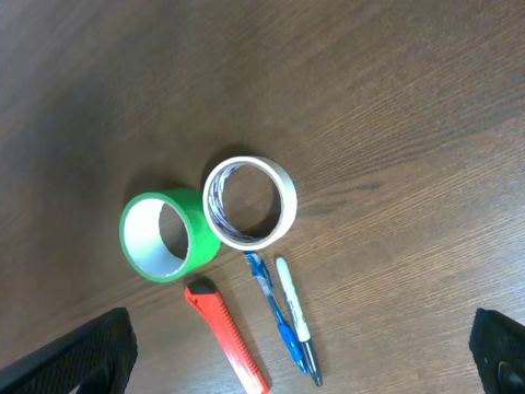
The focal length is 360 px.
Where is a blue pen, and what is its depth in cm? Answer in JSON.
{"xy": [259, 269], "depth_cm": 36.1}
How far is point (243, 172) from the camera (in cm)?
36.2
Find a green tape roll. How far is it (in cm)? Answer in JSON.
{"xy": [150, 256], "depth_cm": 37.5}
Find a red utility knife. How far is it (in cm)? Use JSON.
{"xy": [203, 297], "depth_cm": 37.7}
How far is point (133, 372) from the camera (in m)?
0.443
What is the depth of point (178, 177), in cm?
38.7
